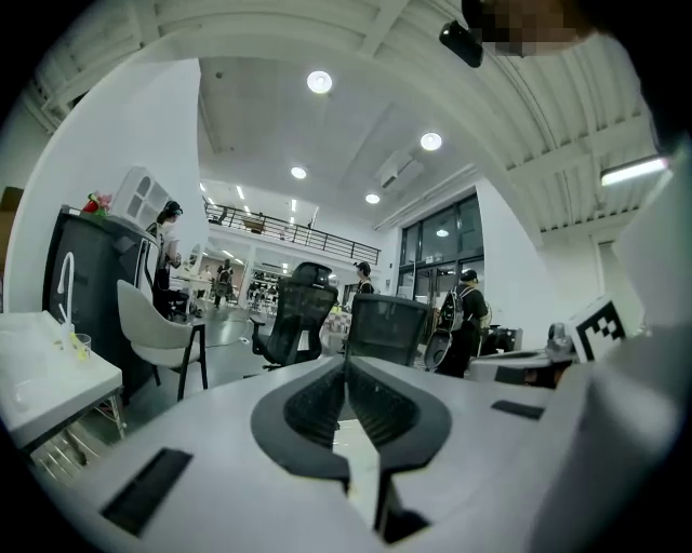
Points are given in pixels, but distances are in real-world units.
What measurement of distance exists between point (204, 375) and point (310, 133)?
619.5 cm

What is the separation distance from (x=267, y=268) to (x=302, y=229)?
2159 millimetres

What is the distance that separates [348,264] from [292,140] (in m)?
5.02

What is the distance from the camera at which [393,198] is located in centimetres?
614.4

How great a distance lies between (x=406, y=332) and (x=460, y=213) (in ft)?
16.86

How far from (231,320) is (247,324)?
43.9 cm

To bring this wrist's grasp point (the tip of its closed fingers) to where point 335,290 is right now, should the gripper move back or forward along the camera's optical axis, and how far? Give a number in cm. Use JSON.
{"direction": "forward", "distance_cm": 126.5}

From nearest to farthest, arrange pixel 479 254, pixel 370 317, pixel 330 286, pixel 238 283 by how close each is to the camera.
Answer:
pixel 370 317, pixel 330 286, pixel 479 254, pixel 238 283

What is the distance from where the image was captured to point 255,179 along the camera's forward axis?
5.70 metres

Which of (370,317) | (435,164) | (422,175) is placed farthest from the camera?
(422,175)

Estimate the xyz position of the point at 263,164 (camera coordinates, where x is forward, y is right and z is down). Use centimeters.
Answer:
(520.2, -312.0, -435.2)

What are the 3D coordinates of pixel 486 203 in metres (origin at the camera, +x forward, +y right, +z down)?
(3.128, 3.554, -1.847)

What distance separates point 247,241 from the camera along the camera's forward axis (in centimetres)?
554.4

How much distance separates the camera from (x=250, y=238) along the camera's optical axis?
18.333ft

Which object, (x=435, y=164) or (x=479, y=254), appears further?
(x=435, y=164)

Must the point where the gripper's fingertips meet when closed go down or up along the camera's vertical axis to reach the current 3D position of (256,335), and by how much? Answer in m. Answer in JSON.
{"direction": "down", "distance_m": 0.429}

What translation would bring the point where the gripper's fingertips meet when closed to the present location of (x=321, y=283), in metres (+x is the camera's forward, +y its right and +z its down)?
(1.147, -0.183, -0.002)

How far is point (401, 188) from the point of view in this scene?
530.5cm

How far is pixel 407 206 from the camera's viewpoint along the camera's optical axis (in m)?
5.58

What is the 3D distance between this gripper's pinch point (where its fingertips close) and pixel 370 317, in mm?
937

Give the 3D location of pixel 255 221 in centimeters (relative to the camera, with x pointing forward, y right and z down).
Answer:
(597.3, -358.2, -223.9)

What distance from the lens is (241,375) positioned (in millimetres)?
1346

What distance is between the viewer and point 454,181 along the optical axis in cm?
387.5

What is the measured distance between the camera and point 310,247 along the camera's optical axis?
246.82 inches

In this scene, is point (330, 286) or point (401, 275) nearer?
point (330, 286)

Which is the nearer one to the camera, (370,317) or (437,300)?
(370,317)

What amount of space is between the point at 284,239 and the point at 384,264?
168.98 inches
